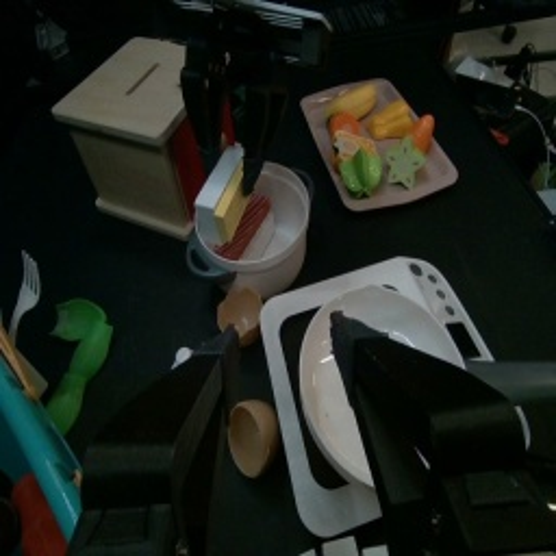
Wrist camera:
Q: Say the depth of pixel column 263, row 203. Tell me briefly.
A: Close to 38.1 cm.
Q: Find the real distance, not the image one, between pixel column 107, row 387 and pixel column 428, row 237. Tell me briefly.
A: Best guess: 35.3 cm.
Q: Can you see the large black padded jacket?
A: No.
